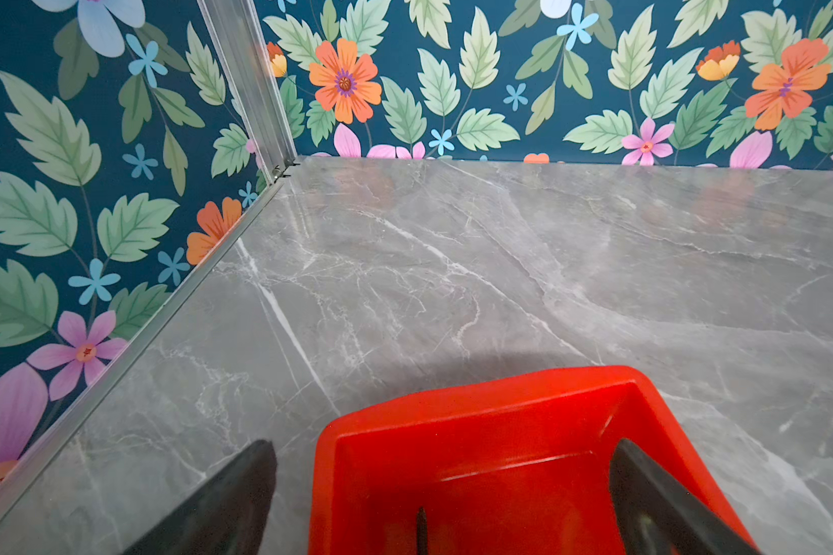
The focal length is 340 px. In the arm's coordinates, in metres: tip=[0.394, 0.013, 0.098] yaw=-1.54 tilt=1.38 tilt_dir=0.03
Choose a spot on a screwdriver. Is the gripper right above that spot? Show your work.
Screwdriver: pixel (421, 537)
Going straight down, the gripper lands at: (453, 551)
Offset right in the image ~ -0.014 m
Offset up in the image ~ 0.004 m
Image right, in the arm's axes = (cos(yaw), sin(yaw)) = (cos(-1.54), sin(-1.54)) = (0.031, -1.000)
Image up, in the arm's axes = (-sin(yaw), cos(yaw)) = (1.000, 0.031)
Move = offset right * image right + offset up * image up = -0.014 * (0.031, -1.000) + 0.004 * (1.000, 0.031) = (0.004, 0.014) m
Target = tip + move = (0.394, 0.013) + (0.004, 0.014) = (0.398, 0.027) m
Length of the move = sqrt(0.004**2 + 0.014**2) = 0.015 m
Lined up (within 0.02 m)? 0.015 < 0.02, so yes
